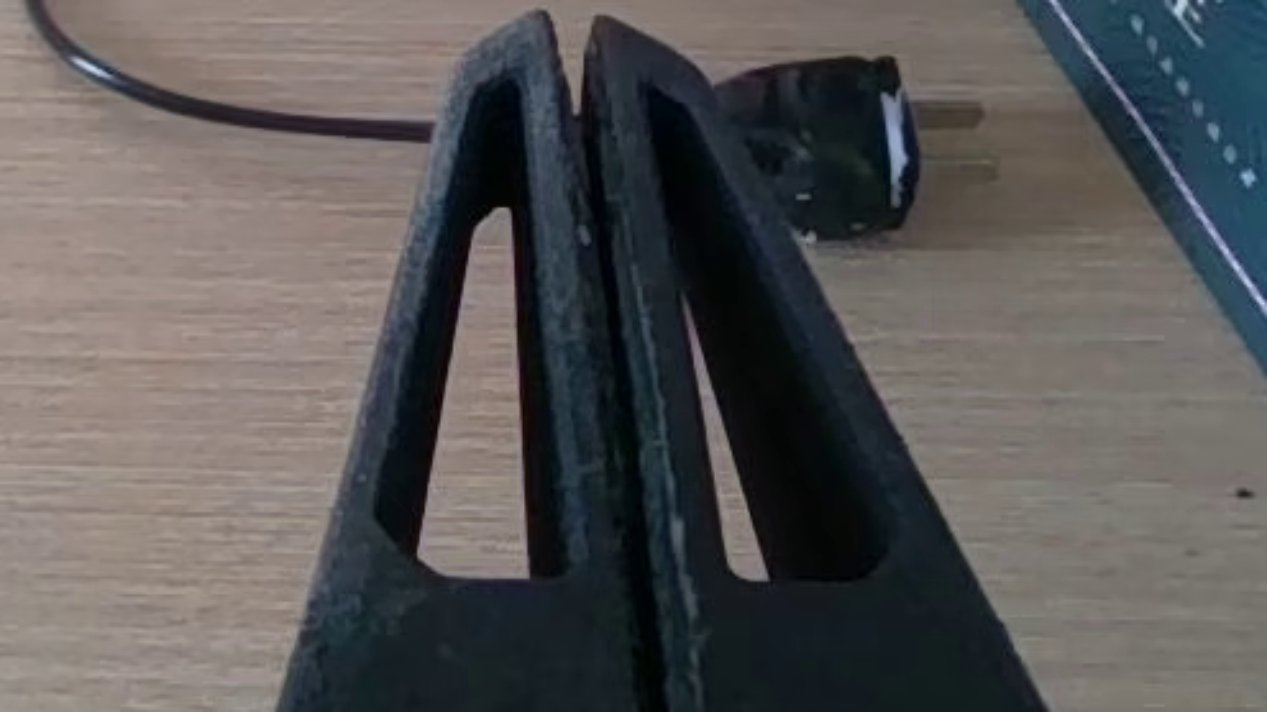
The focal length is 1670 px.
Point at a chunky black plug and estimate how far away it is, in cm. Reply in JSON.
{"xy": [840, 144], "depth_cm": 28.1}
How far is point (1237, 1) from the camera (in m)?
0.26
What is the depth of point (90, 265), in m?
0.28
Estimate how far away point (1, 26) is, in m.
0.32
